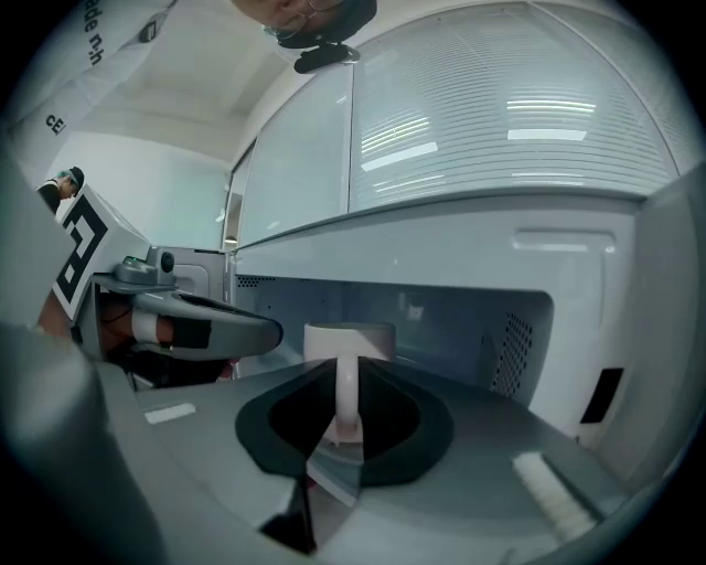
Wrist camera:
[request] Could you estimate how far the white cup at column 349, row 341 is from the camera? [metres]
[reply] 0.109 metres
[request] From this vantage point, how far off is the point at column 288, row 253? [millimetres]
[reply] 139 millimetres
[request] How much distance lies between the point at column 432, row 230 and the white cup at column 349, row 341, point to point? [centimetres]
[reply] 8.6 centimetres
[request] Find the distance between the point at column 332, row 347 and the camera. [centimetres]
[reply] 10.9 centimetres
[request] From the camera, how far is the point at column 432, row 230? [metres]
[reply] 0.069 metres
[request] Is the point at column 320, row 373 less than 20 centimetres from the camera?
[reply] Yes
